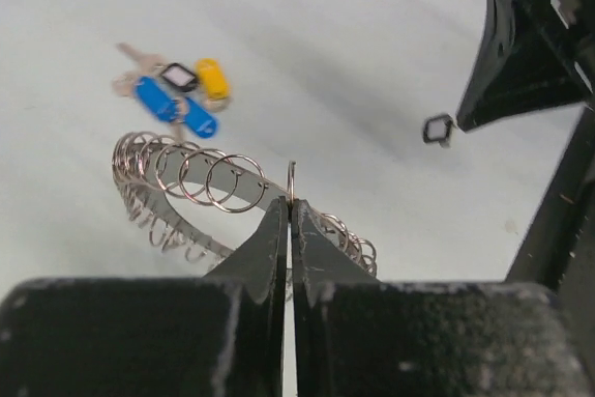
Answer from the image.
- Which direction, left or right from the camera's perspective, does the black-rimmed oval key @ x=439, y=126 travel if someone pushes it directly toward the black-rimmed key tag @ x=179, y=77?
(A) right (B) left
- (B)
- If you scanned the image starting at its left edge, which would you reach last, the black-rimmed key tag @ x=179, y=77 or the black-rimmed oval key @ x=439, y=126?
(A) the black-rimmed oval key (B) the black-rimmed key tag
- (A)
